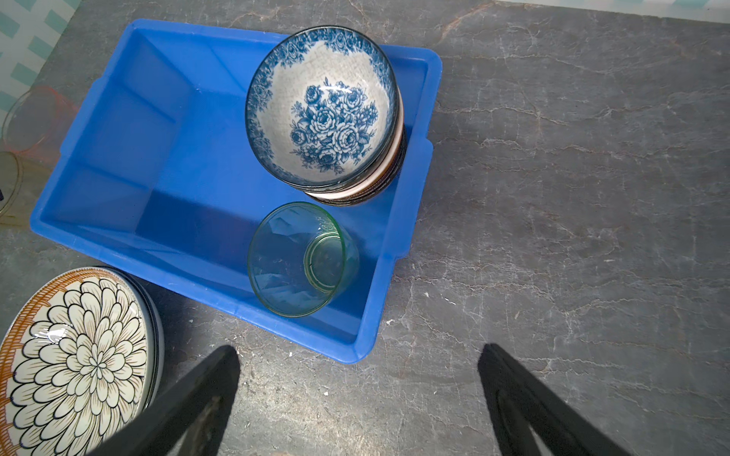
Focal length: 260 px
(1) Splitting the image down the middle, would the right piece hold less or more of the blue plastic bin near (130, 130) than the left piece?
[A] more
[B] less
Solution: [B]
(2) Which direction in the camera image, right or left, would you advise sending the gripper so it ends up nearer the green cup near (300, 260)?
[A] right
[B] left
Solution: [B]
